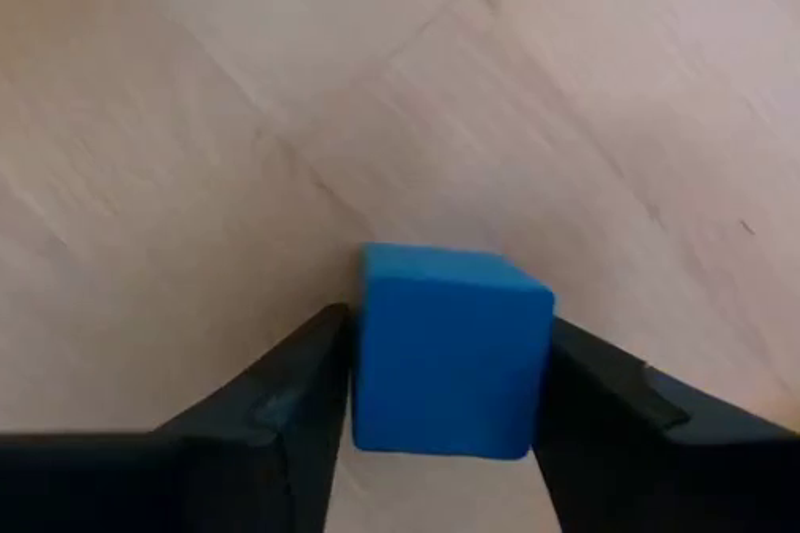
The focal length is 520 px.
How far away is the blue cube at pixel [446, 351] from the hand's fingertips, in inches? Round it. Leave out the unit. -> 1
